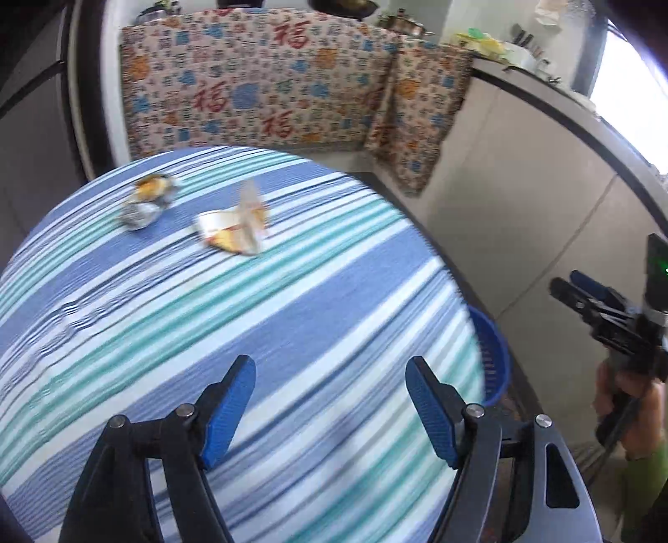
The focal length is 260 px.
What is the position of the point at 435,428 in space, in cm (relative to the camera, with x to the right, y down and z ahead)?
(3.8, 5.1, 7.6)

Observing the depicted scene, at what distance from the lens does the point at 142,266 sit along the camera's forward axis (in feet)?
0.670

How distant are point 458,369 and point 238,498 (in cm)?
20.3

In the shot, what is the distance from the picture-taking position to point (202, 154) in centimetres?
36.0

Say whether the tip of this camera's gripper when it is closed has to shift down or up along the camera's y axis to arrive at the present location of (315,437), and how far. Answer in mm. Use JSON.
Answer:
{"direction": "down", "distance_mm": 65}

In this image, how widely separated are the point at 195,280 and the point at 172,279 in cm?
2.3

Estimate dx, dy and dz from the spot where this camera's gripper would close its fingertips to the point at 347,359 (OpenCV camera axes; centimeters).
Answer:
(1.5, 2.0, 6.0)

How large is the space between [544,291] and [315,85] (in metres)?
0.985

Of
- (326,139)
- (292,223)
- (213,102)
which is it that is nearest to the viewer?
(292,223)

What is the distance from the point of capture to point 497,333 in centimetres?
49.9

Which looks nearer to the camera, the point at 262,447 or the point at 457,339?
the point at 262,447

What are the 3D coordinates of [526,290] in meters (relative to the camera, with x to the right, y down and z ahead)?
(0.580, 0.010, 0.588)

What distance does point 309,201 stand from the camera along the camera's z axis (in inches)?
12.26

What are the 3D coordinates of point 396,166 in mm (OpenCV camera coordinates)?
(273, -486, 923)

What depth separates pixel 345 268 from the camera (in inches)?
9.82

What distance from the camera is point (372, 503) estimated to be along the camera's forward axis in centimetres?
12.3

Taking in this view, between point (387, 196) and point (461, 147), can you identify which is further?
point (387, 196)

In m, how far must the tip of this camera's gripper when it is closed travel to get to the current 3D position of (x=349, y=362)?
0.065

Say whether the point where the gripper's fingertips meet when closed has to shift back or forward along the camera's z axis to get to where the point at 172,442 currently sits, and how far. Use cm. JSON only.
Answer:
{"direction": "back", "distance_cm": 7.7}

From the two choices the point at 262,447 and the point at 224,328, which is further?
the point at 224,328

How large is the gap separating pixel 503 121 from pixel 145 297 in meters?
0.879

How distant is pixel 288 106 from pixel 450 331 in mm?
887

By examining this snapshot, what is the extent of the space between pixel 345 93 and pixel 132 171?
0.797 meters

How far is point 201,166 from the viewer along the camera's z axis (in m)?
0.335

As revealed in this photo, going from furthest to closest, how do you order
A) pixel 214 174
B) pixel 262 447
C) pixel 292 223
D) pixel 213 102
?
pixel 213 102 → pixel 214 174 → pixel 292 223 → pixel 262 447

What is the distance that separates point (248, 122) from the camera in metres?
0.720

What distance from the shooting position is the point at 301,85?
67.2cm
